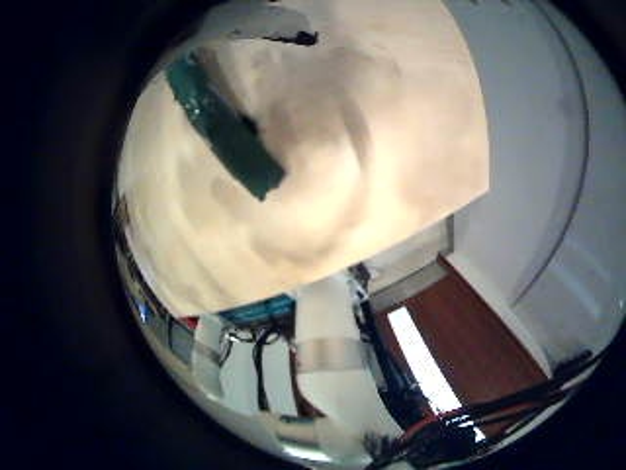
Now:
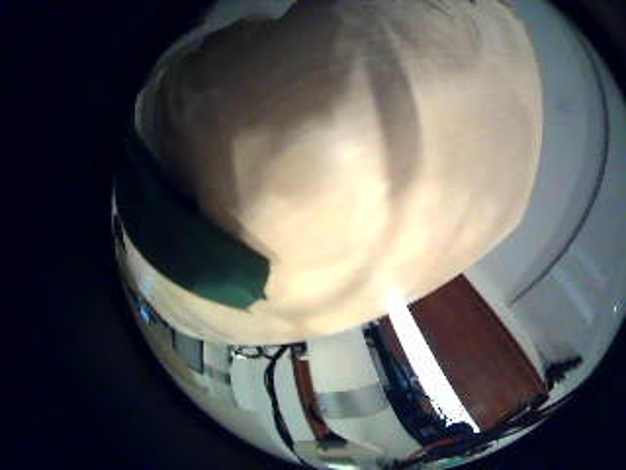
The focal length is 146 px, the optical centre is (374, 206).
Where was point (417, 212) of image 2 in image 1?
[365, 148]
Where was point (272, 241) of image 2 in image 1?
[289, 158]
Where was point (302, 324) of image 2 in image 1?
[293, 249]
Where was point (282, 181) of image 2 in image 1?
[300, 126]
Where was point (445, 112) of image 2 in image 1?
[372, 97]
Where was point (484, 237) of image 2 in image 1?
[436, 188]
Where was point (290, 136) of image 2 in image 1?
[305, 109]
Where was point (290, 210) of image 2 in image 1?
[301, 140]
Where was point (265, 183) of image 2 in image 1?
[292, 126]
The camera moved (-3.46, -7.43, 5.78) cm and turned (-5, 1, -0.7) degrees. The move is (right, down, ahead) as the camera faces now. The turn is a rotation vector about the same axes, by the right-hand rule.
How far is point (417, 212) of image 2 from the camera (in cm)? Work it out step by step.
In image 1: (365, 148)
Lens distortion: small
Without the rotation = (365, 148) rotated by (5, -1, 0.7) degrees = (363, 132)
Disparity in y = 132 - 212 = -80 px
Pixels from centre = 132 - 206 = -74 px
Depth = (focal length * move down - pixels from centre * move ahead) / disparity = (146 * (-7.43) - (-74) * 5.78) / (-80) = (-1084.78 - (-427.72)) / (-80) = -657.06 / (-80) = 8.2 cm
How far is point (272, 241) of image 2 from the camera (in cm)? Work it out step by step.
In image 1: (289, 158)
Lens distortion: too large to triangulate
Depth ~ 6.0 cm
